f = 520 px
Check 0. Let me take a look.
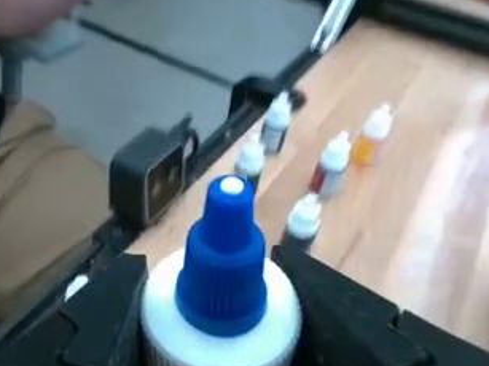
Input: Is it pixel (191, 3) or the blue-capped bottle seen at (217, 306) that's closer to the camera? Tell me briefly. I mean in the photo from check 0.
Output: Closer: the blue-capped bottle seen at (217, 306)
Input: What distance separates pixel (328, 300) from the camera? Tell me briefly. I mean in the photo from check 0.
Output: I'd say 3.3 inches.
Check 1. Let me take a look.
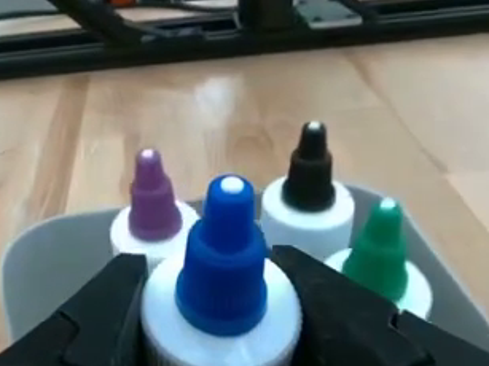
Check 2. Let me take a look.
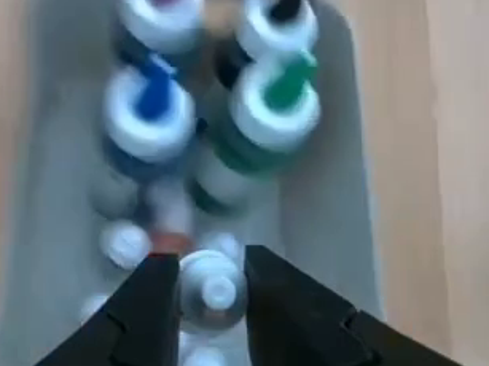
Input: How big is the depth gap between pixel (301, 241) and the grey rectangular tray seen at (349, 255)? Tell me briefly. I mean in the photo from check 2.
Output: Looks like 1.8 inches.
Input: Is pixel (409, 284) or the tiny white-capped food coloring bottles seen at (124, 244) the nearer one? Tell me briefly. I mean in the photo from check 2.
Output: Closer: the tiny white-capped food coloring bottles seen at (124, 244)
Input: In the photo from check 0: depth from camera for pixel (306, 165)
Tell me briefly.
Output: Roughly 16.0 inches from the viewpoint.
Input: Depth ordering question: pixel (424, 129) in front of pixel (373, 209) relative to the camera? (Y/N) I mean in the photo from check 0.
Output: N
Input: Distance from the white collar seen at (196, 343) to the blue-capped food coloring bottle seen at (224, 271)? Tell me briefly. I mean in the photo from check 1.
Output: Roughly 0.5 inches.
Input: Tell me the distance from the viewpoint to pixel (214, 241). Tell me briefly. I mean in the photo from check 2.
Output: Approximately 10.2 inches.
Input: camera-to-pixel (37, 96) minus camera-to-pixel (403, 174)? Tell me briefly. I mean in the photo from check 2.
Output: I'd say -2.2 inches.
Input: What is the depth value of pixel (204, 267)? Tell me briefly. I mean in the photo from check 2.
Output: I'd say 3.8 inches.
